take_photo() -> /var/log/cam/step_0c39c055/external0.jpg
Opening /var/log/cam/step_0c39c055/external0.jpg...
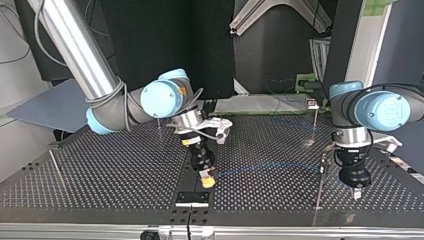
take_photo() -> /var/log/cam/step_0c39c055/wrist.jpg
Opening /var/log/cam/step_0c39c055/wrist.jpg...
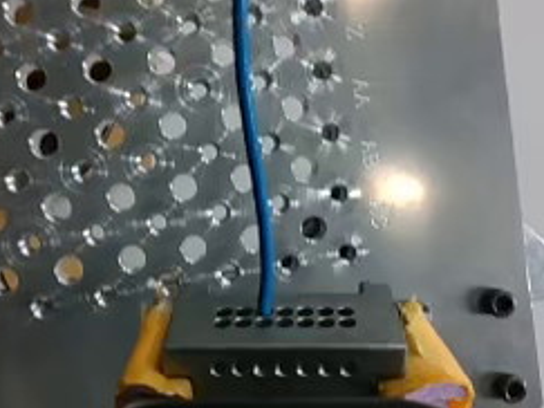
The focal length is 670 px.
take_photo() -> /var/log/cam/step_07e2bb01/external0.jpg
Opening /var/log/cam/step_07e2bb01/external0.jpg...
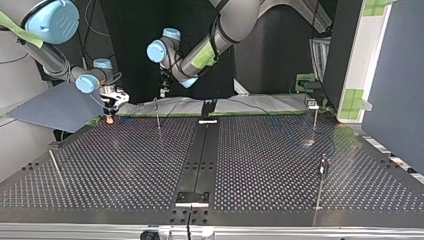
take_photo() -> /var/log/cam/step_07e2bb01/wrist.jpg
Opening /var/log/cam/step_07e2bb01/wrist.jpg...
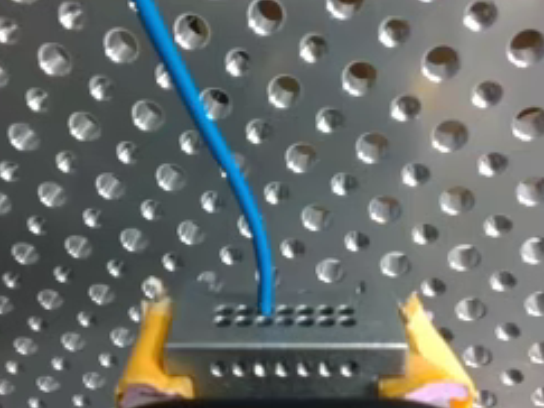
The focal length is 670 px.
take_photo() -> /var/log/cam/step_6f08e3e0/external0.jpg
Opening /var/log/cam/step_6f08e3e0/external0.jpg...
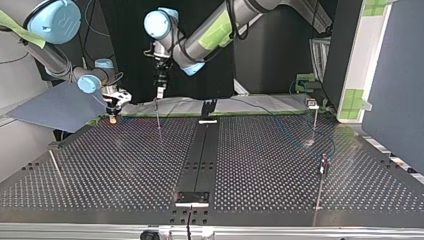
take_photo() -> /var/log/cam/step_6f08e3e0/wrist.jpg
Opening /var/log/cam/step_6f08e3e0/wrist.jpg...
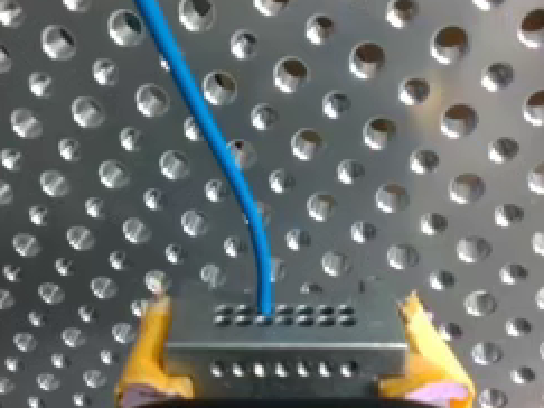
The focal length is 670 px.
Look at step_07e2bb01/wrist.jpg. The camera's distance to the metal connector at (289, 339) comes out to 11.4 cm.
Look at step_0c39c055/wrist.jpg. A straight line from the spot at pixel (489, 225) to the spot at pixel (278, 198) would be 7.3 cm long.
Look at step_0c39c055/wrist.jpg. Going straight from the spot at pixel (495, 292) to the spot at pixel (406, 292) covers 3.1 cm.
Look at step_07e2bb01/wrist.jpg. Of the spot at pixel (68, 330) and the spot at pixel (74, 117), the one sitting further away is the spot at pixel (68, 330).
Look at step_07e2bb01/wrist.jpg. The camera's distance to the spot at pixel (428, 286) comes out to 20.9 cm.
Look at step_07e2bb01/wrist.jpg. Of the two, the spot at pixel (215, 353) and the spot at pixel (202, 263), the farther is the spot at pixel (202, 263).
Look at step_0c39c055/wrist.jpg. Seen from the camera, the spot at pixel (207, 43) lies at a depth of 21.5 cm.
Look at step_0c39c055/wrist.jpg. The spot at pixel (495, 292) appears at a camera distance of 22.9 cm.
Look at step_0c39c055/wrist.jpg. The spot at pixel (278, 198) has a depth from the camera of 22.1 cm.
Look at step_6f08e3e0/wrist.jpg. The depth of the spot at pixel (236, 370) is 11.5 cm.
